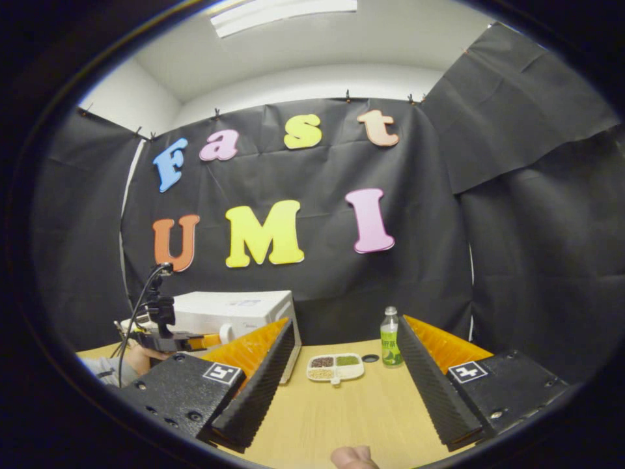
(1) Find the depth of the surface at column 440, row 268.
Solution: ~773 mm
(2) ok so the surface at column 364, row 375 and the surface at column 405, row 134, which one is further away from the camera in this shot
Solution: the surface at column 405, row 134
(3) Is the surface at column 402, row 183 less than 490 mm away from where the picture was taken? Answer yes or no.
Solution: no
